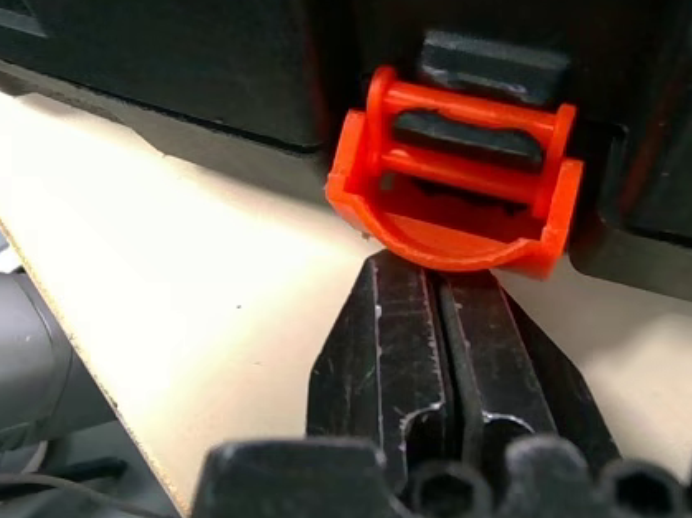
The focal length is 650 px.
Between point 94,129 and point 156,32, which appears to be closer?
point 156,32

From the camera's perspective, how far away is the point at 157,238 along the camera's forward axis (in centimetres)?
12.3

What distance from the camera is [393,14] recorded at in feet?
0.21

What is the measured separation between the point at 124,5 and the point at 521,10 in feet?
0.12

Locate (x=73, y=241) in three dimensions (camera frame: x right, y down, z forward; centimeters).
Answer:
(-5.1, -0.3, 12.5)

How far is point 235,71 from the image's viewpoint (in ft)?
0.22

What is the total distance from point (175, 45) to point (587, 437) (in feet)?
0.19

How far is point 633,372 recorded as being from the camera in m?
0.10

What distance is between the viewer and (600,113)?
67 mm

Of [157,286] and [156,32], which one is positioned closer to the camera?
[156,32]

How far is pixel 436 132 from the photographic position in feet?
0.23

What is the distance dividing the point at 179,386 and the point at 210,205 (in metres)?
0.03

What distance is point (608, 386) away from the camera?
0.10 metres

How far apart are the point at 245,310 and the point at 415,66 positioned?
5.9 cm

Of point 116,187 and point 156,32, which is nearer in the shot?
point 156,32

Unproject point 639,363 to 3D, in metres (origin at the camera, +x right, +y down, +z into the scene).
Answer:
(0.046, 0.016, 0.100)

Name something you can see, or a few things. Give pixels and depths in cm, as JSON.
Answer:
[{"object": "orange latch", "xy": [451, 170], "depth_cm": 7.5}]

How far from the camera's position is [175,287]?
4.68 inches
